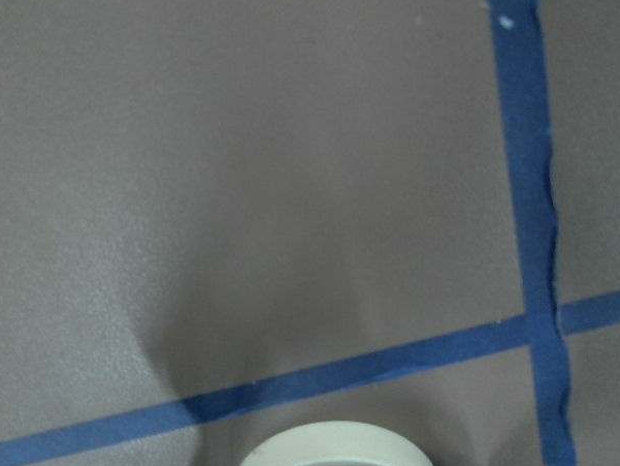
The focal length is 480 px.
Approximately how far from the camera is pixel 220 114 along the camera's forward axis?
0.352 feet

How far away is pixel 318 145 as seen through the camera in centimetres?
11.0

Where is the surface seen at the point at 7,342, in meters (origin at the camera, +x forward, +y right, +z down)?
(0.131, -0.083, 0.030)

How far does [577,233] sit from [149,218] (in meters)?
0.109

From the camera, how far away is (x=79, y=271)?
122 mm

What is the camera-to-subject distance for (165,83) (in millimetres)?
105

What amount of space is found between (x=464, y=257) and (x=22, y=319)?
118 mm

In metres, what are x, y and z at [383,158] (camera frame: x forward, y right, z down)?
(0.112, 0.017, -0.017)

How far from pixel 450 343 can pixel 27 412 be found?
12.5cm

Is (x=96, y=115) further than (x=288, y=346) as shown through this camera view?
No

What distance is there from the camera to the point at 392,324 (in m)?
0.130

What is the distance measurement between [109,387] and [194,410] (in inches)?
0.99

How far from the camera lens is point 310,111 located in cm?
10.7

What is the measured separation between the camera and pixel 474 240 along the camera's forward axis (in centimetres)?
12.1

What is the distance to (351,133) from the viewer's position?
110 mm

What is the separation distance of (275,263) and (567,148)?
7.6 cm

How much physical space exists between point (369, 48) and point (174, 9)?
0.042 m

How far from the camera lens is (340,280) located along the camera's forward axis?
0.407 ft

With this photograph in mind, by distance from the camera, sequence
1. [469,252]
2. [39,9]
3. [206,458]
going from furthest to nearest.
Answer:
[206,458]
[469,252]
[39,9]

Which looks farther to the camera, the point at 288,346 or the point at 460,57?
the point at 288,346

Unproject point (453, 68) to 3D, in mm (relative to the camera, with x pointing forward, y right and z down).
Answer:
(106, 32, -36)

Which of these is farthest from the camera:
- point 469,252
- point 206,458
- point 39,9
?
point 206,458

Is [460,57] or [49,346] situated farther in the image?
[49,346]
